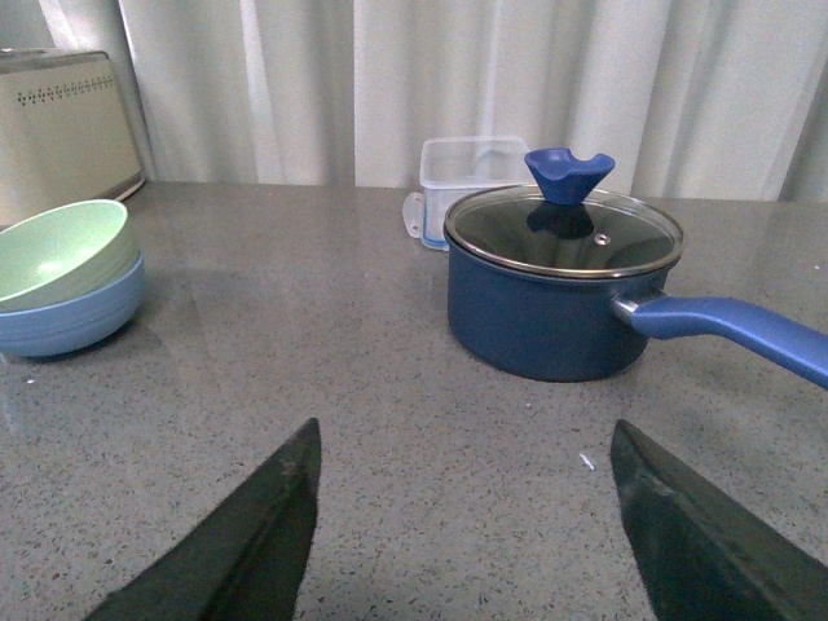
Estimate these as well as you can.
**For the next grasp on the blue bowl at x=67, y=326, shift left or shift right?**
Confirmed: left.

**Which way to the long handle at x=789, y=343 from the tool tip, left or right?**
Right for the long handle at x=789, y=343.

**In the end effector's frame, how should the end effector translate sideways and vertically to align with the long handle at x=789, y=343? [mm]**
The gripper should go 163 millimetres to the right and 57 millimetres down.

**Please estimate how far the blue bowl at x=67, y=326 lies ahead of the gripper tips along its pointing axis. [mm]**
That'd be 230 millimetres.

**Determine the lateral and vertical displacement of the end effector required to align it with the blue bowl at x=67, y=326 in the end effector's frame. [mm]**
The sideways and vertical offset from the gripper's axis to the blue bowl at x=67, y=326 is 252 millimetres to the left and 116 millimetres down.

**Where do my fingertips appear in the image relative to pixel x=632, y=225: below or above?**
The fingertips appear below pixel x=632, y=225 in the image.

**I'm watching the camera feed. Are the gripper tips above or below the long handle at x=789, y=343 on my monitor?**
In the picture, the gripper tips are below the long handle at x=789, y=343.

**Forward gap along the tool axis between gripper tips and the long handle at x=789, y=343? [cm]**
Approximately 12.0 centimetres.

